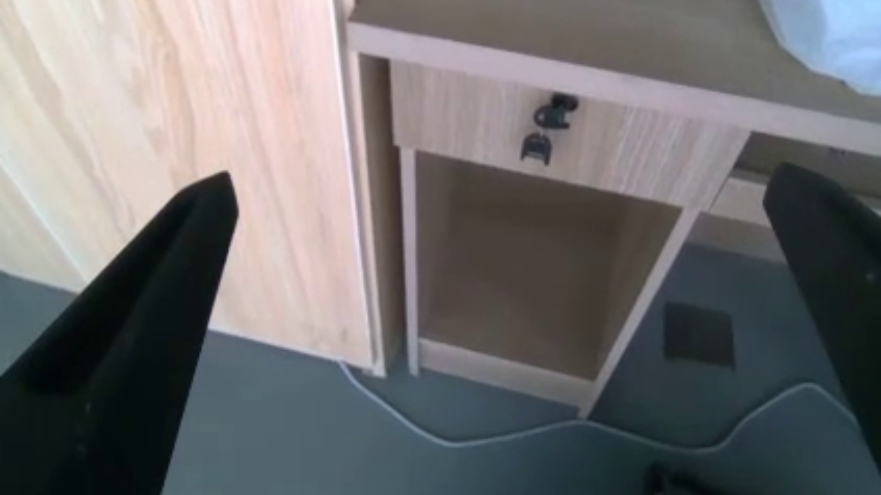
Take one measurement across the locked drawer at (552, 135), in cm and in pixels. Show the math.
Real span ≈ 29.2 cm
Opposite edges: (394, 105), (728, 170)
Span in pixels = sqrt((728 - 394)^2 + (170 - 105)^2) = 340 px
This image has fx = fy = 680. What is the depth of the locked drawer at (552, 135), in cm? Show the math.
Distance = focal length * real span / span in pixels = 680 * 29.2 / 340 = 58.4 cm
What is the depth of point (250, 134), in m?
0.665
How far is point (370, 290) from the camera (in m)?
0.859
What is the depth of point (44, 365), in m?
0.085
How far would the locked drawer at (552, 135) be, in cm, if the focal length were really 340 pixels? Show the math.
Distance = focal length * real span / span in pixels = 340 * 29.2 / 340 = 29.2 cm
